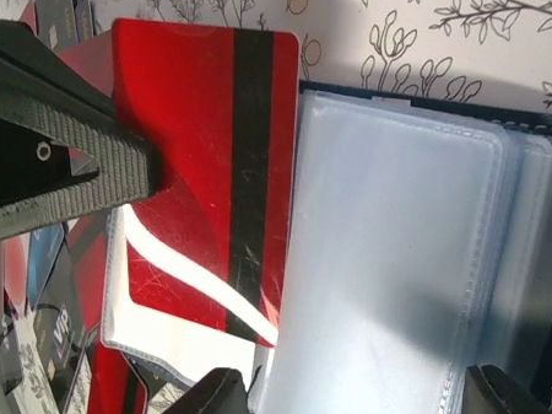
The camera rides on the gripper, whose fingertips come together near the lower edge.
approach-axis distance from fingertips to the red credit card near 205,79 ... 0.065 m
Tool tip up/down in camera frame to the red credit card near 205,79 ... up
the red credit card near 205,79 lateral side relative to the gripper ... left
